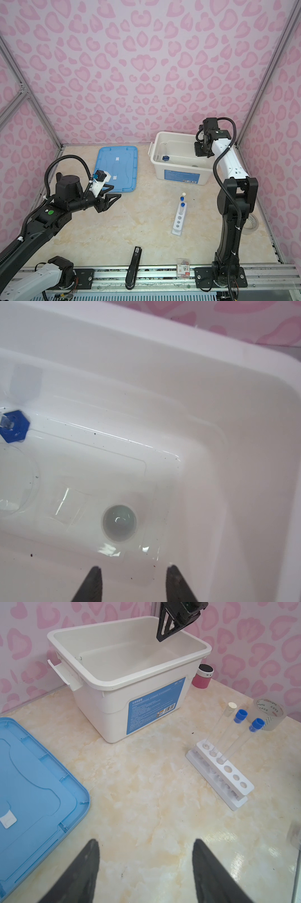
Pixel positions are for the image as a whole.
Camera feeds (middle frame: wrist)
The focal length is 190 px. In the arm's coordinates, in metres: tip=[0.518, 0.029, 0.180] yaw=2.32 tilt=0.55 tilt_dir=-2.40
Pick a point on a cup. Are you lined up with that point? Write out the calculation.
Cup: at (118, 522)
Going straight down, the gripper lands at: (129, 518)
Gap right in the image: about -0.015 m
Gap up in the image: about -0.005 m
Image right, in the arm's axes = (cos(yaw), sin(yaw)) = (cos(2.32), sin(2.32)) = (-0.681, 0.732)
Image up, in the arm's axes = (-sin(yaw), cos(yaw)) = (-0.732, -0.681)
Move = gap right * image right + gap up * image up = -0.015 * (-0.681, 0.732) + (-0.005) * (-0.732, -0.681) = (0.014, -0.008) m
Goal = tip + move = (0.518, 0.029) + (0.014, -0.008) = (0.532, 0.021) m
Distance to move = sqrt(0.014^2 + (-0.008)^2) = 0.016 m
Lined up (within 0.02 m)? 0.016 < 0.02, so yes
